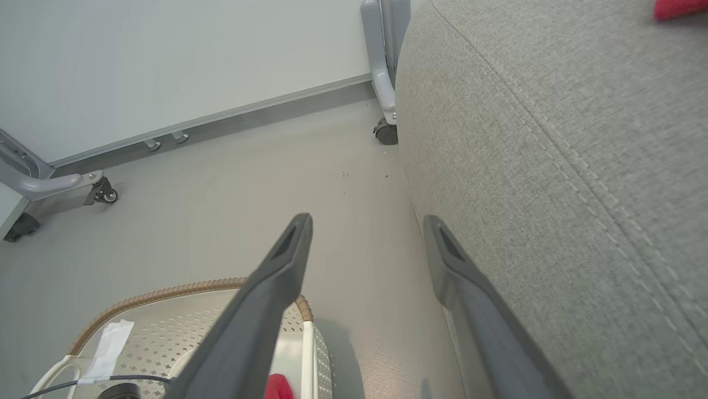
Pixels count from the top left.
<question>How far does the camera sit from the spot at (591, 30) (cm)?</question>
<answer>roughly 14.4 cm</answer>
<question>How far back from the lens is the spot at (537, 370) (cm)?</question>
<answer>roughly 5.5 cm</answer>
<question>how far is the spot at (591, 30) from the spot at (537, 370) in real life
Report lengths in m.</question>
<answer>roughly 0.180 m</answer>
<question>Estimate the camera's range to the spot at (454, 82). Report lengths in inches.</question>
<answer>roughly 8.0 in</answer>
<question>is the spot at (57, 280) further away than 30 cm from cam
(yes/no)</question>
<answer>yes</answer>
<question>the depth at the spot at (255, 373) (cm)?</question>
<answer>roughly 6.2 cm</answer>
